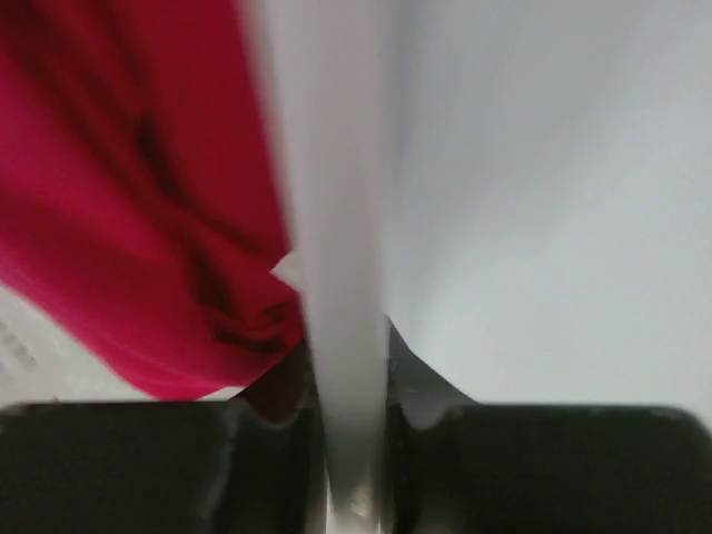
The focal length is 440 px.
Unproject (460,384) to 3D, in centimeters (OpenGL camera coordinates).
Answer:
(5.1, -5.8, -22.0)

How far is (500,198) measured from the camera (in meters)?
0.15

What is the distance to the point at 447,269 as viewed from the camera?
0.18 metres

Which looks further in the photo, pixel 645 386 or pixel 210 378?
pixel 645 386

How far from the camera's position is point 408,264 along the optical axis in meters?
0.18

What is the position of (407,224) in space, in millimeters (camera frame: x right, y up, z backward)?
(19, 18, -171)

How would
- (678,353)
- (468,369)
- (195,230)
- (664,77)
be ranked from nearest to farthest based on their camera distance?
(664,77) < (195,230) < (678,353) < (468,369)

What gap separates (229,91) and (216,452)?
12.9 cm

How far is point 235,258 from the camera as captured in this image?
154 millimetres

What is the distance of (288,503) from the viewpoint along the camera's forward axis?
0.07 metres

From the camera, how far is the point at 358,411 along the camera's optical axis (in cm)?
8.1

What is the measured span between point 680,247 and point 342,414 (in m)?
0.13

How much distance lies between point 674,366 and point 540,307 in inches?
2.36

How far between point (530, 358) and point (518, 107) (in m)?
0.11

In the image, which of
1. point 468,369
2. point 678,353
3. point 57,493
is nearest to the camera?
point 57,493

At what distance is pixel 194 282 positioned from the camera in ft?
0.49

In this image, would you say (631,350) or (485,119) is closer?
(485,119)

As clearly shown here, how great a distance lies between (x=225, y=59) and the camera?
5.35 inches

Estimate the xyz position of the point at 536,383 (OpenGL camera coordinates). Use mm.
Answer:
(83, -53, -204)

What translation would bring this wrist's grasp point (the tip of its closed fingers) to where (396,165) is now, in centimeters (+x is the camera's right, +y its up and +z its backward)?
(1.5, 5.6, -0.7)

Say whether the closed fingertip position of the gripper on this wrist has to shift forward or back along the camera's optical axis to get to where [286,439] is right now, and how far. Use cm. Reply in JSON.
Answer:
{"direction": "back", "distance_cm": 9.3}

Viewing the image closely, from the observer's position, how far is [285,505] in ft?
0.21

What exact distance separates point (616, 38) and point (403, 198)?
0.262 feet

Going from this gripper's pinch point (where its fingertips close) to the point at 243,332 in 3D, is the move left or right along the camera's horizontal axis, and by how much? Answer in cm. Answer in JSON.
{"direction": "left", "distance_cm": 4.0}

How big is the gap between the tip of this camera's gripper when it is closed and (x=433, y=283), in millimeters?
50

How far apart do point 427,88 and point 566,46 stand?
41mm

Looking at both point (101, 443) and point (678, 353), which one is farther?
point (678, 353)
